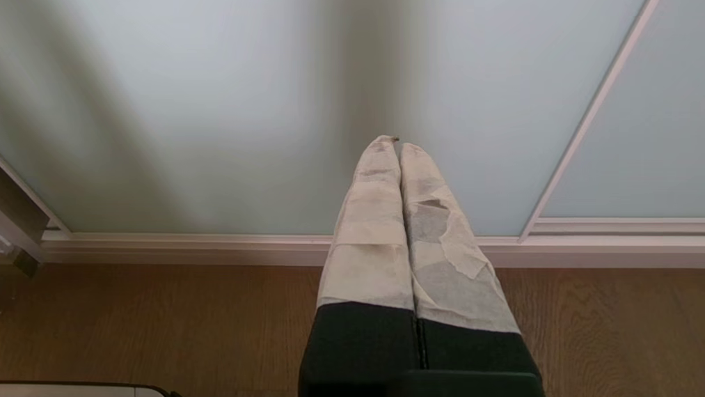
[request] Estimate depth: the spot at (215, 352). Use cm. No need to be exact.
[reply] 75 centimetres
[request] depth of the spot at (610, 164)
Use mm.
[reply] 620 millimetres
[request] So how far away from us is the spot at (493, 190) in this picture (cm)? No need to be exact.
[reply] 67 centimetres
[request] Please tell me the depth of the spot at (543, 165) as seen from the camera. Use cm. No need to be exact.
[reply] 62 centimetres
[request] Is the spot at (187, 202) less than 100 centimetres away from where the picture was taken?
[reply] Yes
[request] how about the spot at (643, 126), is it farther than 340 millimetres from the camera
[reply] Yes
